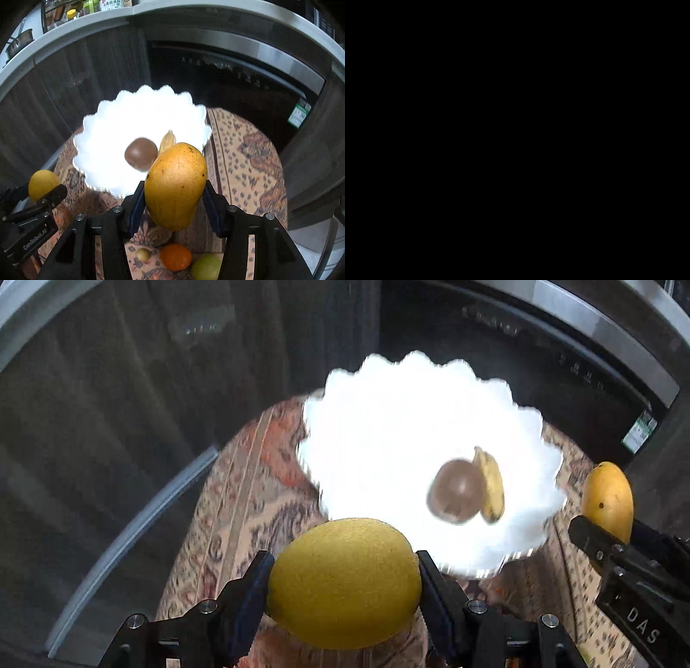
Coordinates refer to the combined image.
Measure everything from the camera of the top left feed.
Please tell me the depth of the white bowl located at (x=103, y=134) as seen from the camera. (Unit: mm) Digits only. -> 288
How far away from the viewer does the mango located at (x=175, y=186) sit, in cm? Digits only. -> 9.2
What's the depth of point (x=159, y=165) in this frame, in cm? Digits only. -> 10.4
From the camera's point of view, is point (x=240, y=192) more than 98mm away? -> yes
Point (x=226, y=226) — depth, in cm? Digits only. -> 6.1
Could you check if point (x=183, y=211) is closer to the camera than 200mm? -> yes
